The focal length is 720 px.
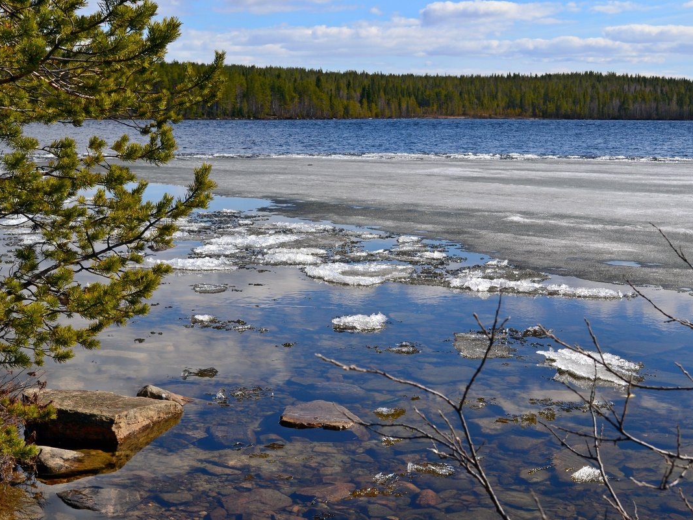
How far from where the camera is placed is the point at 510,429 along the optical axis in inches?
220

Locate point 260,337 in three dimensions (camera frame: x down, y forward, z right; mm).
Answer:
(826, 7778, -920)

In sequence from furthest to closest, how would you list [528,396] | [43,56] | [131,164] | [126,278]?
[131,164] → [528,396] → [126,278] → [43,56]

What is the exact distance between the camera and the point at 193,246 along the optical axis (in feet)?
42.8

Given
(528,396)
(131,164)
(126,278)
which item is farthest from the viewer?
(131,164)

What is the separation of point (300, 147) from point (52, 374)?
45.8m

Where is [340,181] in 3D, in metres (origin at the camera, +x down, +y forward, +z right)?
(-2.66, 24.61, -0.20)

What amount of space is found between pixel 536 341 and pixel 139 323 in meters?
4.50

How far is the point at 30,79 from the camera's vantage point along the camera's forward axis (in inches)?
209

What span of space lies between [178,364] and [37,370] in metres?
1.31

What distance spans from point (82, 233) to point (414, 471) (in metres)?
2.96

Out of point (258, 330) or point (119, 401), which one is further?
point (258, 330)

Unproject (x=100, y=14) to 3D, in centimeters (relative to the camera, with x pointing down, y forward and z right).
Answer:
(-152, 450, -153)

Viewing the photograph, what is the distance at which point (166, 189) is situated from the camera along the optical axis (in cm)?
2081

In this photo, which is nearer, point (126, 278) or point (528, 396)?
point (126, 278)

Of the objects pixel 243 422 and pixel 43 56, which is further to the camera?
pixel 243 422

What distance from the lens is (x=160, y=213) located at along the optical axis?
530 cm

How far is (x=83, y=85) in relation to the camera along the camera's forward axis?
5.10 meters

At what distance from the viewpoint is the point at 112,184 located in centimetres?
525

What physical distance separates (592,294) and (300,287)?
153 inches

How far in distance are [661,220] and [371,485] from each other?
12.6 m

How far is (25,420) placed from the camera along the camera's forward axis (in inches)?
198

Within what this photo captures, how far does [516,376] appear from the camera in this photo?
22.0ft
